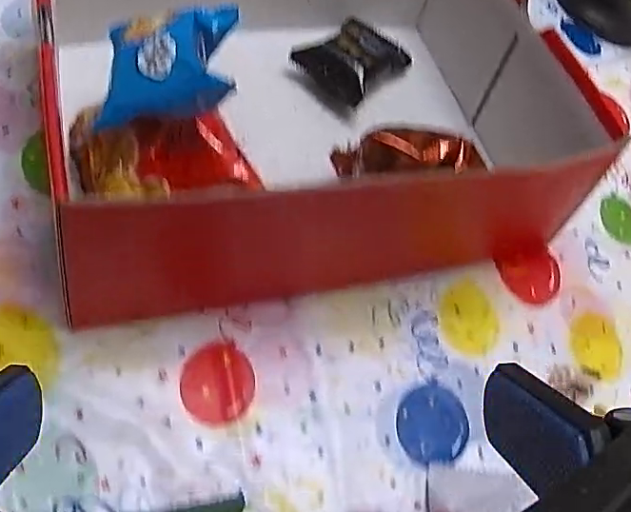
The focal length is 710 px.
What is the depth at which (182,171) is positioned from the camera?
0.337 metres

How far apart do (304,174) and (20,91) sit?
0.603 feet

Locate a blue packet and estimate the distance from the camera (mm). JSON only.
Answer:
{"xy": [167, 64], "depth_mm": 300}

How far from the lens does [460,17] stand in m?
0.469

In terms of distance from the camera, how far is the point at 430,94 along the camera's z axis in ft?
1.611

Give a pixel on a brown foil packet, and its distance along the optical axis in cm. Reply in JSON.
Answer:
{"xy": [410, 151], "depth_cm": 36.6}

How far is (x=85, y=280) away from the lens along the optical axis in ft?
0.971

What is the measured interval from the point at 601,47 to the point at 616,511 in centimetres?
59.5

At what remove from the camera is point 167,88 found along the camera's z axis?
0.985 ft

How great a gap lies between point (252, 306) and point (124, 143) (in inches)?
4.20

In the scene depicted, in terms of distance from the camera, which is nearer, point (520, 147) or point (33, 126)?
point (33, 126)

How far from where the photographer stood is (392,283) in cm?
39.7

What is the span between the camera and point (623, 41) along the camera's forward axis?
1.946ft

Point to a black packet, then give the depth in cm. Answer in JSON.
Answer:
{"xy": [350, 64], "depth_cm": 44.6}

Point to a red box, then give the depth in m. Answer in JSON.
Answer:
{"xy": [320, 235], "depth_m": 0.315}

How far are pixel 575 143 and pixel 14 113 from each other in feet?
1.083

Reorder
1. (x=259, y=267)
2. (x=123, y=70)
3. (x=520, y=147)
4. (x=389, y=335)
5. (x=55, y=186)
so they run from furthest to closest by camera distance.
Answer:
(x=520, y=147) > (x=389, y=335) > (x=259, y=267) > (x=123, y=70) > (x=55, y=186)

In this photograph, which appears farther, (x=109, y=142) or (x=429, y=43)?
(x=429, y=43)

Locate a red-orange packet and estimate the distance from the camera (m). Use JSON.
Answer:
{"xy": [158, 159], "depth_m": 0.334}

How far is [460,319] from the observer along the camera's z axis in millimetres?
395

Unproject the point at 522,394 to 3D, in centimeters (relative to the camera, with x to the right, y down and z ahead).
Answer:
(3.8, 2.5, 12.5)

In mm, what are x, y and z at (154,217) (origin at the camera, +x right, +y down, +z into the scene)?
(-61, -14, 265)
